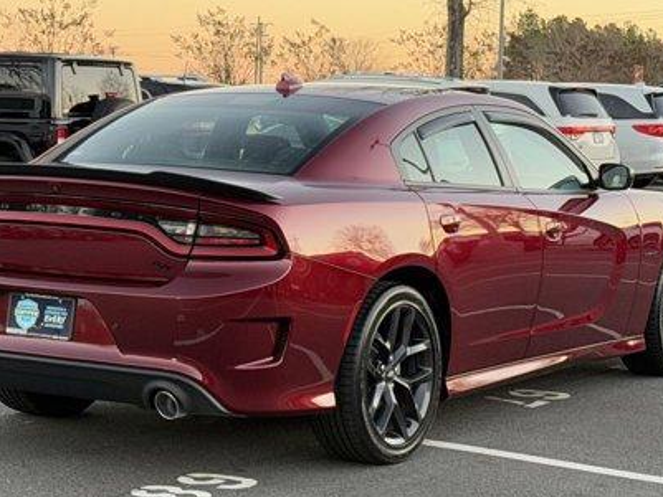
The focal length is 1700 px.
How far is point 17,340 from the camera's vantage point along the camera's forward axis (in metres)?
6.34

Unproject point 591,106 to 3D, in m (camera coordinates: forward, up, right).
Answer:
(24.37, 2.03, 3.70)

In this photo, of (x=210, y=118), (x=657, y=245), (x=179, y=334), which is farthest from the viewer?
(x=657, y=245)

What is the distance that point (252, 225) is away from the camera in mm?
6072

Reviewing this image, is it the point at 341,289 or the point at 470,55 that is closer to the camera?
the point at 341,289

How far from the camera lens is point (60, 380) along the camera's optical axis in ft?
20.3

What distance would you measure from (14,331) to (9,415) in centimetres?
119

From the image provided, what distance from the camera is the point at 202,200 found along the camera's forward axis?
6063 mm

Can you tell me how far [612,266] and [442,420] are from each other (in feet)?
4.17

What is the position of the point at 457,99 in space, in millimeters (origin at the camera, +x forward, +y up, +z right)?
(7516, 655, 553)

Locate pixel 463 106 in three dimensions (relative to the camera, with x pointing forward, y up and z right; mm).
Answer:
(7529, 627, 583)

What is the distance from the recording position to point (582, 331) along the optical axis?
8071 millimetres

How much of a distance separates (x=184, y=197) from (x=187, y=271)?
0.87 ft

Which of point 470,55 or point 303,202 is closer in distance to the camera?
point 303,202

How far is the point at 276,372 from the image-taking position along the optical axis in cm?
611

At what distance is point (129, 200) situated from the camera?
20.1 ft

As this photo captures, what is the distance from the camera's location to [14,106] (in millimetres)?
18475

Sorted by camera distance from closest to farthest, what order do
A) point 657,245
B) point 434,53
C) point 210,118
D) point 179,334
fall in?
1. point 179,334
2. point 210,118
3. point 657,245
4. point 434,53

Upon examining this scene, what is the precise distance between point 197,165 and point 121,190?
69cm

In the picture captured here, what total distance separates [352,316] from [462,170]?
123 centimetres

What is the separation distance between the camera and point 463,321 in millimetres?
7076

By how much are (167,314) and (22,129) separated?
12.7m

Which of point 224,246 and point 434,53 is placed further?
point 434,53
